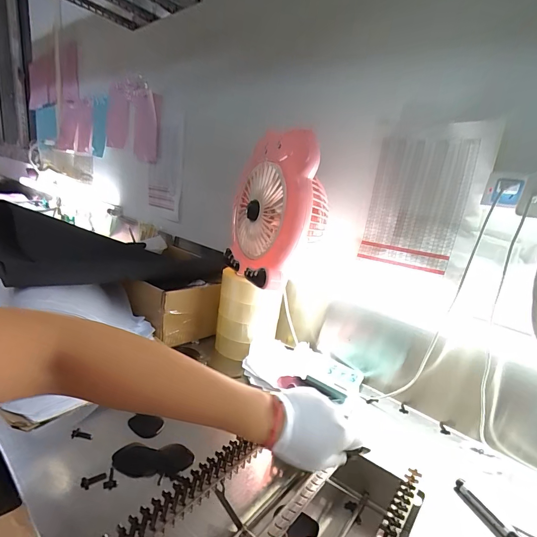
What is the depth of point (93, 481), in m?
0.44
